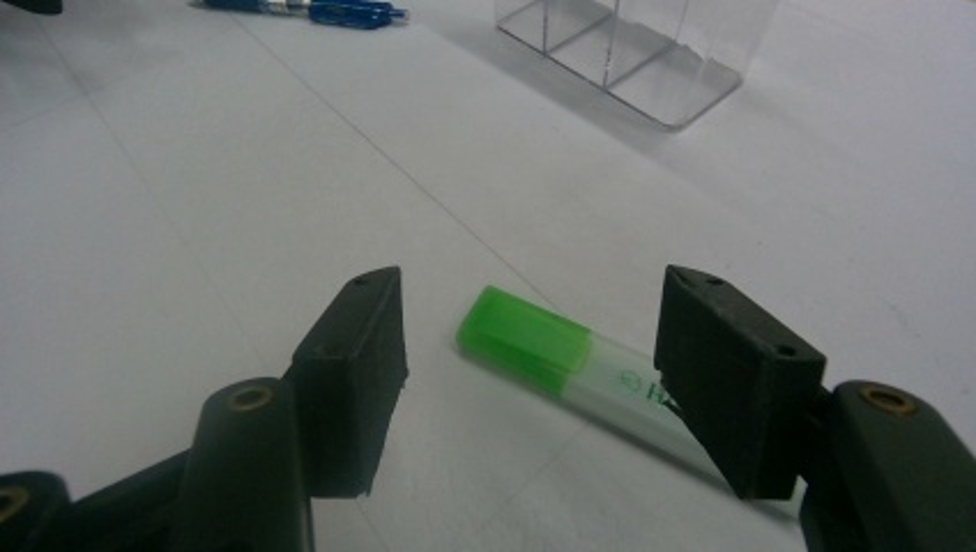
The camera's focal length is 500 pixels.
Question: Depth of the green cap at [514, 334] from the viewer (millimeters)? Format: JSON
Answer: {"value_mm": 163}

Question: How wide is the green cap at [514, 334] where the fingers would close on it (millimeters)? Format: JSON
Answer: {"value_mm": 23}

Question: Figure out the length of the green cap at [514, 334]. Use millimeters. Format: JSON
Answer: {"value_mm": 41}

Question: From this vantage point, how far off is the green highlighter at [588, 371] (millimeters)? Format: JSON
Answer: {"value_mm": 155}

